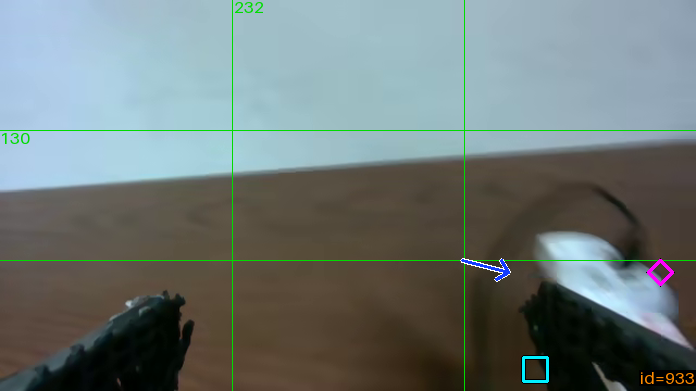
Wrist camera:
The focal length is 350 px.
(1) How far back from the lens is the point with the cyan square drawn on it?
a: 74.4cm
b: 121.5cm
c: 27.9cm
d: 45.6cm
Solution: c
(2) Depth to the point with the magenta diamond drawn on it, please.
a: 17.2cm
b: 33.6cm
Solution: b
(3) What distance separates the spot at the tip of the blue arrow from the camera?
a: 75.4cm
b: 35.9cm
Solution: b
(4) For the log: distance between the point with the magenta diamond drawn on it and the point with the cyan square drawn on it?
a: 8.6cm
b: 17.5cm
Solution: b
